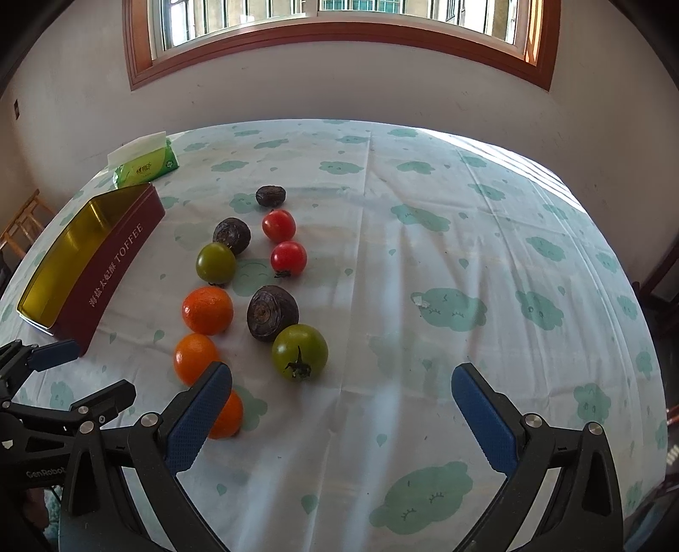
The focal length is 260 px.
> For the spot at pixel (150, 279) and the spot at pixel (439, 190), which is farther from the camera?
the spot at pixel (439, 190)
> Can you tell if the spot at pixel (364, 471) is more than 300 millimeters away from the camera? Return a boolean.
false
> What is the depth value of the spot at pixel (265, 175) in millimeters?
348 millimeters
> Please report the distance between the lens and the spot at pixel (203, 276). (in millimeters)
202 millimeters
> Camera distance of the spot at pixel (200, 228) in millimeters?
274 millimeters
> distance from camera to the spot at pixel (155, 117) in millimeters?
703 millimeters
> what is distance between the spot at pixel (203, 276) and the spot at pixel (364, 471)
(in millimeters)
194 millimeters
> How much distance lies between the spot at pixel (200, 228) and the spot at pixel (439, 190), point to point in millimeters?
318 millimeters
